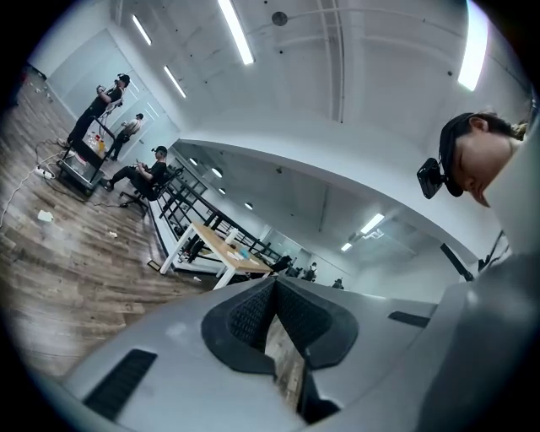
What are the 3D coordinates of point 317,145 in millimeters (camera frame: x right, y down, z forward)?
(677, -1053, 1727)

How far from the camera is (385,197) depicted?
1.163 metres

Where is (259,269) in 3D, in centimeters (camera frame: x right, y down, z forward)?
(-15.4, 63.9, 143.5)

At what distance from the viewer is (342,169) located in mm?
1421

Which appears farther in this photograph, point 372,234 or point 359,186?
point 372,234

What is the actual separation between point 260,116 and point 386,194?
308.2 cm

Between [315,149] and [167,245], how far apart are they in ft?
8.672

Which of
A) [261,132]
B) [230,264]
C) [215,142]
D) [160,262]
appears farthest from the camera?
[215,142]

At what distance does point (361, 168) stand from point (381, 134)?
1.001m

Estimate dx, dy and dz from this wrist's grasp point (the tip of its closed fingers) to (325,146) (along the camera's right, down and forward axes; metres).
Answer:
(0.770, -1.076, 1.571)

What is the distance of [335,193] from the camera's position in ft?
11.918

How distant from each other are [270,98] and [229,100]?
4.600 feet

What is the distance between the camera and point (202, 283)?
5.213 feet

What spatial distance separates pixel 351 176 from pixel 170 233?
9.487 feet

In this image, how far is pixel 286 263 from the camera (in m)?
2.245

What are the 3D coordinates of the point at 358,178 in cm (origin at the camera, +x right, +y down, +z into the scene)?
(100.4, -43.5, 131.1)

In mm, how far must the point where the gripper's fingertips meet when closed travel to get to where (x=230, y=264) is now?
999

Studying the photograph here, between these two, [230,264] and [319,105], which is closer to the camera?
[230,264]

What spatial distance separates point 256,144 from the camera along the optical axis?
2.122 metres

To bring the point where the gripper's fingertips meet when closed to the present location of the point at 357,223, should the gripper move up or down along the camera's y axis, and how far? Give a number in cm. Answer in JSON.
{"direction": "down", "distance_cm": 21.4}

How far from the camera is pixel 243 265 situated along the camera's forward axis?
1080 mm

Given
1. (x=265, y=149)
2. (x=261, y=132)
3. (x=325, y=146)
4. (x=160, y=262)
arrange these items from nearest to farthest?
(x=160, y=262) < (x=325, y=146) < (x=265, y=149) < (x=261, y=132)

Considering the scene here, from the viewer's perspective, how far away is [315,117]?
2.062 meters

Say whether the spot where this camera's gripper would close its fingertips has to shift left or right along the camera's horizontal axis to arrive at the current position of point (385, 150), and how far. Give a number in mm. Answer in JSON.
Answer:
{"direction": "right", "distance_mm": 1627}

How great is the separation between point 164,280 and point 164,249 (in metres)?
0.662

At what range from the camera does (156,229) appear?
1812 mm

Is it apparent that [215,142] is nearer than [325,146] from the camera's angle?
No
